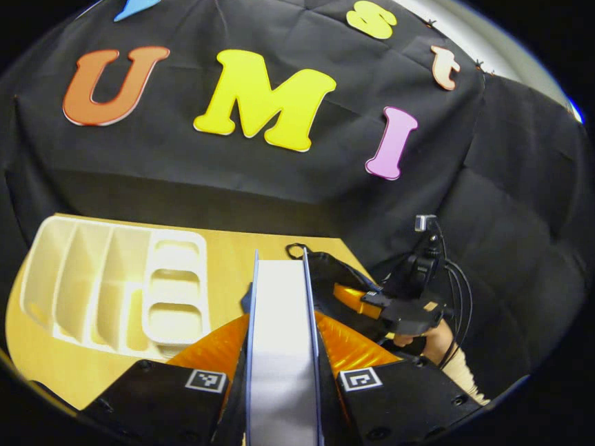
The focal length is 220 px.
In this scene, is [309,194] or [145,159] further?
[309,194]

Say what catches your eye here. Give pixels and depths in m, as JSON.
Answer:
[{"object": "book", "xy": [283, 345], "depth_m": 0.100}]

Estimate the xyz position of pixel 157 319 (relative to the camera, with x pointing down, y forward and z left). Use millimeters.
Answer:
(177, 270, 222)

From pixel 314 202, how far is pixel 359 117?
37.8 cm

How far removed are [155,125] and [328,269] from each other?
1.952 ft

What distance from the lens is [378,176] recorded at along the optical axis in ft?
2.525

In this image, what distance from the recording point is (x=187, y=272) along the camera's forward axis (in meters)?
0.356

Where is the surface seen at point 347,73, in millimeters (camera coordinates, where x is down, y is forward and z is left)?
(-529, 527, -166)

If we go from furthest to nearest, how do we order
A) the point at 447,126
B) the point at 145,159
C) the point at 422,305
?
the point at 447,126 → the point at 145,159 → the point at 422,305

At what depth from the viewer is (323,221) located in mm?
859

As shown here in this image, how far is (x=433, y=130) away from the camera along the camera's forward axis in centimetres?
67.5

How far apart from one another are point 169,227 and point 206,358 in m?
0.661

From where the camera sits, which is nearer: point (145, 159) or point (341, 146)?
point (145, 159)

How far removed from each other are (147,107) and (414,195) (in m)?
0.961

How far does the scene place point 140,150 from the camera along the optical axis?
0.458 meters

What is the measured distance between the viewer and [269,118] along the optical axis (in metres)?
0.558

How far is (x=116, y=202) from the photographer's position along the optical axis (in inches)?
19.48

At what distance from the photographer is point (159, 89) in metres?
0.388
